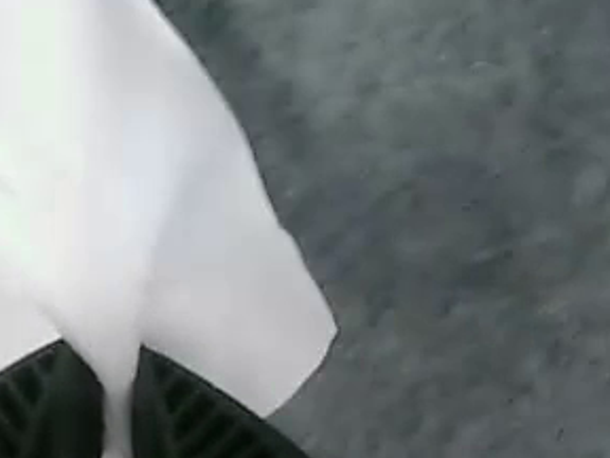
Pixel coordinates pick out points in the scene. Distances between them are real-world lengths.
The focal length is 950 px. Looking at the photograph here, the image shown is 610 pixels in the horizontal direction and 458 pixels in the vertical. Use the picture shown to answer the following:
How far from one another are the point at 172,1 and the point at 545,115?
0.271 feet

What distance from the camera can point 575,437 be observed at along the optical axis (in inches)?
9.13

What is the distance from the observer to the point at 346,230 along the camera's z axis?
0.196 metres

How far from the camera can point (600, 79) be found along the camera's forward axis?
20.8 centimetres

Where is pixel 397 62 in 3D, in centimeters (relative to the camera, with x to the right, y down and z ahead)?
(1.8, -3.3, 19.1)

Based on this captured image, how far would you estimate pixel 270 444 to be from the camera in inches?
4.34

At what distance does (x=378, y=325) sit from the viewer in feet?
0.673

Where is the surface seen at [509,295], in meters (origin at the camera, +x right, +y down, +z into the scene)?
(0.044, 0.014, 0.215)

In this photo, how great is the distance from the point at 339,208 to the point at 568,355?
0.222 ft

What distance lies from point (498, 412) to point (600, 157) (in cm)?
6.0

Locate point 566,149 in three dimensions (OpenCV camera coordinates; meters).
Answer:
(0.054, -0.017, 0.210)

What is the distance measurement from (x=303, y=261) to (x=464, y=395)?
0.051 meters

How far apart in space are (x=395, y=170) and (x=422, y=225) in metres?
0.014

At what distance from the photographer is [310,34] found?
0.183 m

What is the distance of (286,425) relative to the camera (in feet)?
0.669

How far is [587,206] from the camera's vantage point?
216 millimetres

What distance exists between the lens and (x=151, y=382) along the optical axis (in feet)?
0.404
